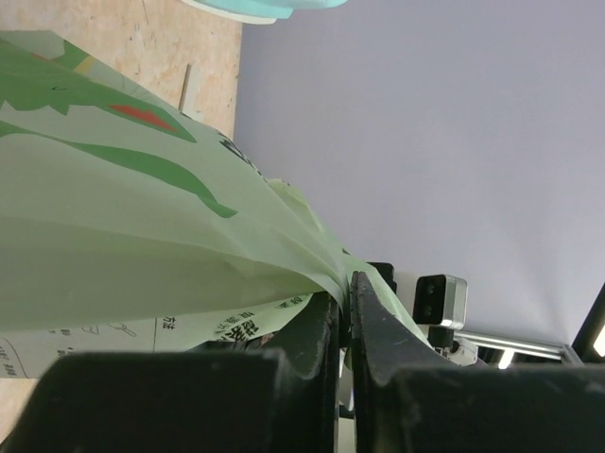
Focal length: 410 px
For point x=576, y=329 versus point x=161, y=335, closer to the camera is point x=161, y=335.
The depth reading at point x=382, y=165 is 901 mm.
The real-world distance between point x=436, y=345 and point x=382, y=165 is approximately 627 mm.
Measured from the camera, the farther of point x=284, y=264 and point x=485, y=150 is point x=485, y=150.
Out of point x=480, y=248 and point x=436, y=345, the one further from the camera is point x=480, y=248.
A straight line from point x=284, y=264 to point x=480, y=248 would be 920 mm long.
